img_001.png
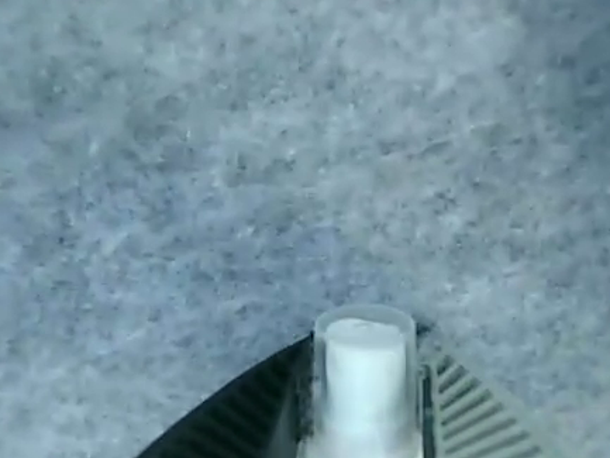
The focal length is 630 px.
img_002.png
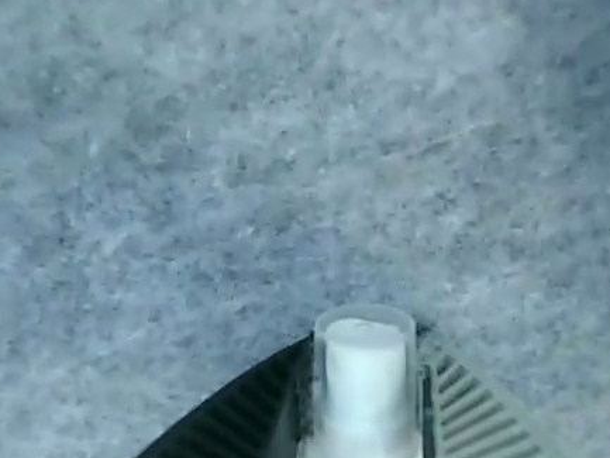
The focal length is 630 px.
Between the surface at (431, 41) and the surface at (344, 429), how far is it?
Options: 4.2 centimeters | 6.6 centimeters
6.6 centimeters

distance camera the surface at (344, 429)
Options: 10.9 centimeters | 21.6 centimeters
10.9 centimeters

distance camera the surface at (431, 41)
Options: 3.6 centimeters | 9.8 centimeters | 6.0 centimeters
9.8 centimeters

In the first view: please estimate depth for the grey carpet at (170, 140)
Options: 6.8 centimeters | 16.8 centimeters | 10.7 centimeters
10.7 centimeters

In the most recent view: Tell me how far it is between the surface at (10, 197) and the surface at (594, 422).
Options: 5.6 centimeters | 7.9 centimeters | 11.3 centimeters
11.3 centimeters

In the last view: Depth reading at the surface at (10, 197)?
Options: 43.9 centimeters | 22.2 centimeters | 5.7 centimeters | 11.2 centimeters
11.2 centimeters

